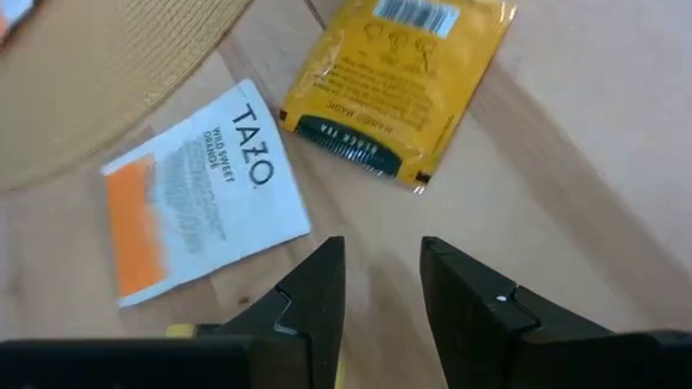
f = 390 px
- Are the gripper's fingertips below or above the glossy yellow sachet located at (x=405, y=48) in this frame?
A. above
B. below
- B.
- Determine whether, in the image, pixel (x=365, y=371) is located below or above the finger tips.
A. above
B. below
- B.
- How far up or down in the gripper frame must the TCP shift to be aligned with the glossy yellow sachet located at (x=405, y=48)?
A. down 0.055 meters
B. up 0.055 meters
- B.
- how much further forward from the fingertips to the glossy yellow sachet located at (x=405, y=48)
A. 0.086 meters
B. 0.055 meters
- B.
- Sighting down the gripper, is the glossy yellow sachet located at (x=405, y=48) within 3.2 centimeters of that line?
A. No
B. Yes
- A.
